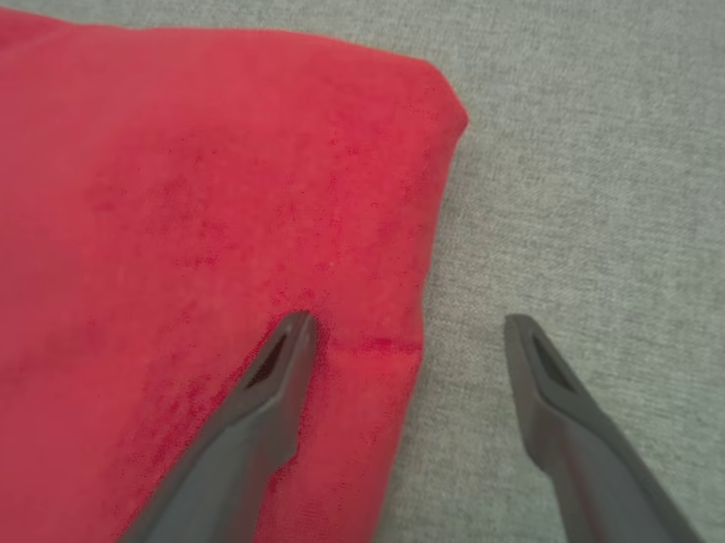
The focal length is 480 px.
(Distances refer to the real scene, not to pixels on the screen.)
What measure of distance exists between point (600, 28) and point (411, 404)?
124 millimetres

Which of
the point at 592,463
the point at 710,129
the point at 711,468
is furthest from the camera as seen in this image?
the point at 710,129

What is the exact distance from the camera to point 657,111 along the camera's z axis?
0.13 metres

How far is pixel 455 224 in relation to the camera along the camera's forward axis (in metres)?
0.12

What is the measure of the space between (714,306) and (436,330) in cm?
6.5

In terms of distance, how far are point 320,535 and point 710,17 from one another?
0.18 meters

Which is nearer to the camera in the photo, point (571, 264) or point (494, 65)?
point (571, 264)

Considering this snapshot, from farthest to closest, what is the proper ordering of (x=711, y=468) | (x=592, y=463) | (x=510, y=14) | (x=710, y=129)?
(x=510, y=14), (x=710, y=129), (x=711, y=468), (x=592, y=463)

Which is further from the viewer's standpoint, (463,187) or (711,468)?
(463,187)

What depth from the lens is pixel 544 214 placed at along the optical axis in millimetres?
120

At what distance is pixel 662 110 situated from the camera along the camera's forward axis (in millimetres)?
126

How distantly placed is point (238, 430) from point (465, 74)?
4.57 inches

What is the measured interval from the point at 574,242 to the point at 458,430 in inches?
2.13

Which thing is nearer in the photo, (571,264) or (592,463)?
(592,463)

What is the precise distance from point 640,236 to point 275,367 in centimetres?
9.2

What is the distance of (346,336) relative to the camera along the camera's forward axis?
4.14 inches

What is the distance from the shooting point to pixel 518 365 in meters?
0.09

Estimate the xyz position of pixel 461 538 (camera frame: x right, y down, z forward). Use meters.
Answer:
(0.021, 0.058, 0.100)

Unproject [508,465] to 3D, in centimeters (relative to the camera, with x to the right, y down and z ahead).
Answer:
(3.2, 4.3, 10.2)

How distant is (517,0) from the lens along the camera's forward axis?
0.15 m

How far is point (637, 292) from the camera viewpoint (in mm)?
110

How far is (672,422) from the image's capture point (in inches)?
3.92

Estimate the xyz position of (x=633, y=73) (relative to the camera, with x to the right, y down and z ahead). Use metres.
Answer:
(0.077, -0.057, 0.132)
